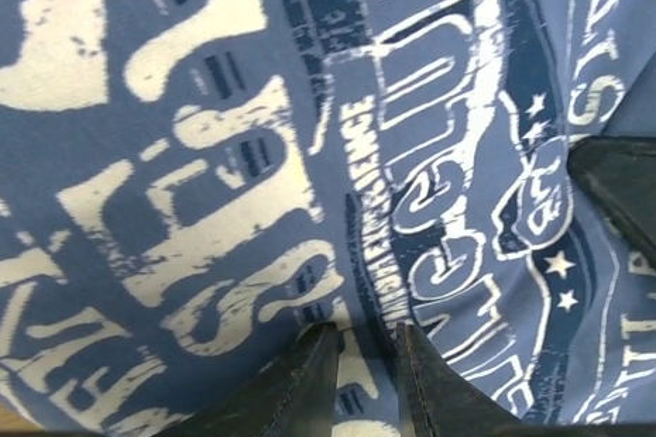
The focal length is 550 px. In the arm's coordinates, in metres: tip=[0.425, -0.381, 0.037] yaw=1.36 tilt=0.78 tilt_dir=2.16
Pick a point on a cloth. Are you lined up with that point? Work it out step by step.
Cloth: at (219, 138)
Spot straight below the gripper: (361, 330)
Offset right in the image ≈ -0.034 m
Offset up in the image ≈ 0.054 m
Image right, in the arm's axes = (cos(yaw), sin(yaw)) = (cos(1.36), sin(1.36)) = (0.209, 0.978)
Image up, in the arm's axes = (-sin(yaw), cos(yaw)) = (-0.978, 0.209)
Move = offset right · image right + offset up · image up = -0.034 · (0.209, 0.978) + 0.054 · (-0.978, 0.209) = (-0.060, -0.022) m
Goal = tip + move = (0.425, -0.381) + (-0.060, -0.022) = (0.365, -0.403) m
Length of the move = √((-0.060)² + (-0.022)²) = 0.064 m
Lined up (within 0.02 m)? 0.064 ≥ 0.02, so no
